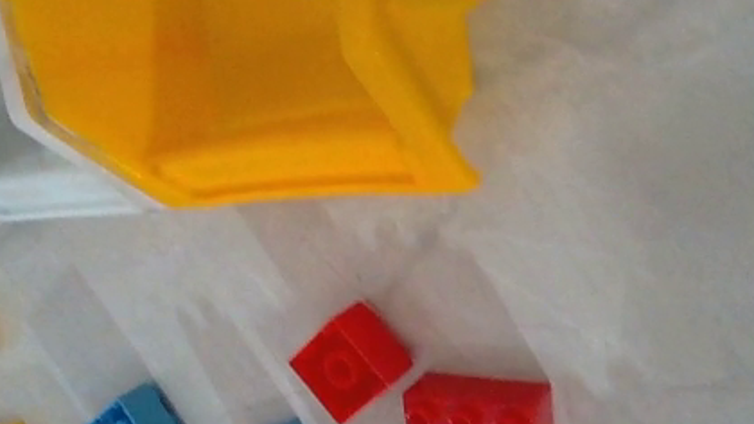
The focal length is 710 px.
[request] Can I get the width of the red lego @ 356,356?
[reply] Close to 3.8 centimetres.
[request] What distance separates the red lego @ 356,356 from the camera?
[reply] About 25.2 centimetres.
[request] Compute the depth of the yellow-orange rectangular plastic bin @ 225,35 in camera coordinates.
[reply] The depth is 25.5 centimetres.
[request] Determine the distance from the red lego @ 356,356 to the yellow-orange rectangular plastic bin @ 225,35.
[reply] 12.5 centimetres or so.
